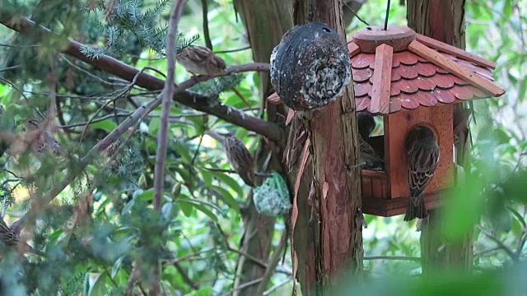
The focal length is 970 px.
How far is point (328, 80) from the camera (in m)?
1.21
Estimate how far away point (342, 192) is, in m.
1.32
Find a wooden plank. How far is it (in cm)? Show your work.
Position in the image: (454, 68)
Edge pixels: (408, 45), (504, 93)
Size in the image = sqrt((504 - 408)**2 + (93 - 45)**2) = 107 px
Real size ~ 15.3 cm
Distance from the camera = focal length * real size / size in the image = 970 * 15.3 / 107 = 138.7 cm
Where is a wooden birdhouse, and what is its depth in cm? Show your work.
Position in the image: (408, 104)
Edge pixels: (395, 214), (420, 34)
Size in the image = sqrt((420 - 395)**2 + (214 - 34)**2) = 182 px
Real size ~ 26.1 cm
Distance from the camera = focal length * real size / size in the image = 970 * 26.1 / 182 = 139.1 cm
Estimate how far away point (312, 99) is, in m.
1.20
